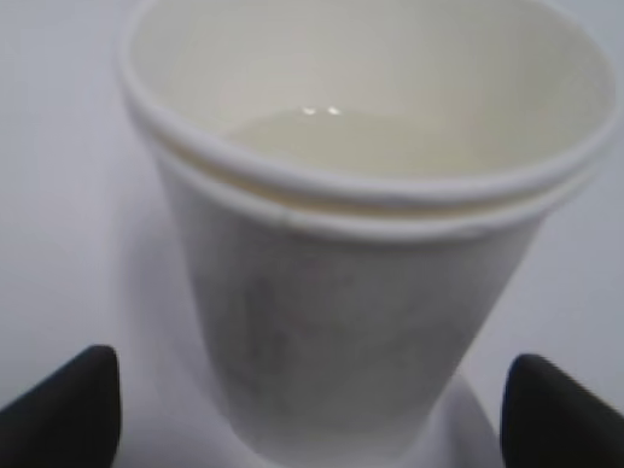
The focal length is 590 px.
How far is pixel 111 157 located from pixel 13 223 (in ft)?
0.130

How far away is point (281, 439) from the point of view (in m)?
0.119

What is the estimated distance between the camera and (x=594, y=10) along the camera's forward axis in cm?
32.5

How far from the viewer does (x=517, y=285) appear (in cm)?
16.8

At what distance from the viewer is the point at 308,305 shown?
0.079 meters

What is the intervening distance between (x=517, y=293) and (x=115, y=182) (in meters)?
0.125

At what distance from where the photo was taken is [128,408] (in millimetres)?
131

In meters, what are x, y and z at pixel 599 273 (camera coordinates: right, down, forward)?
(0.083, 0.011, 0.174)

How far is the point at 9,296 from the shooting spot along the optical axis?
0.151 meters

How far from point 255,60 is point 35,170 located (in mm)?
109

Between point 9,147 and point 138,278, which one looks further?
point 9,147

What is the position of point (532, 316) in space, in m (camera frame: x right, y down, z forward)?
(0.059, 0.022, 0.159)

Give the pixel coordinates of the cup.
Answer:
(355, 279)

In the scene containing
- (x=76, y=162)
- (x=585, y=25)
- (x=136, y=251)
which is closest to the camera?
(x=136, y=251)

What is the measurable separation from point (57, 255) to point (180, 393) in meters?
0.058

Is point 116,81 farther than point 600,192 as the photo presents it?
Yes

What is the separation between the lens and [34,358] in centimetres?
13.8

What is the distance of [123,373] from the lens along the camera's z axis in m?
0.137
